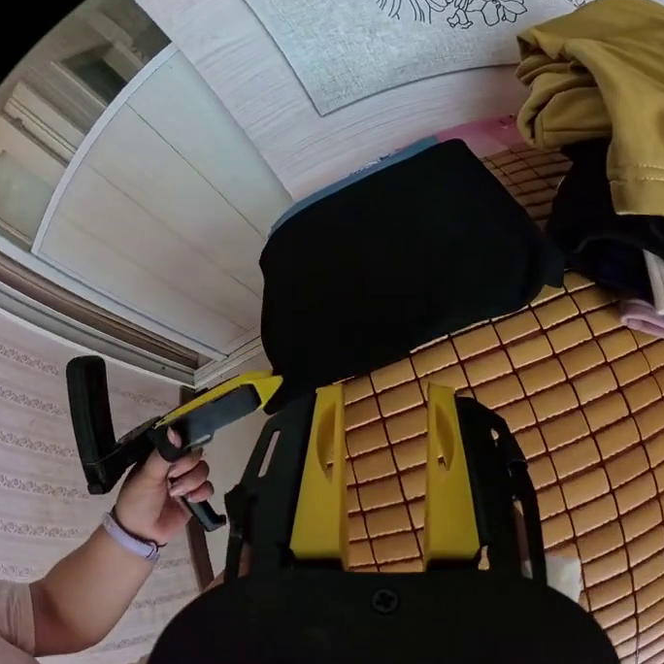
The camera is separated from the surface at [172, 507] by 20.9 cm.
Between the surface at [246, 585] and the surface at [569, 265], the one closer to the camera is the surface at [246, 585].
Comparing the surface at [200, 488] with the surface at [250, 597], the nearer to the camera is the surface at [250, 597].
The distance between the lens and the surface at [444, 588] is 3.3 cm.
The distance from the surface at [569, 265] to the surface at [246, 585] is 33.7 cm.
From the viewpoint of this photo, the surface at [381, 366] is 27.4 cm away.
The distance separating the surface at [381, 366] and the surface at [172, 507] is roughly 25.8 cm.
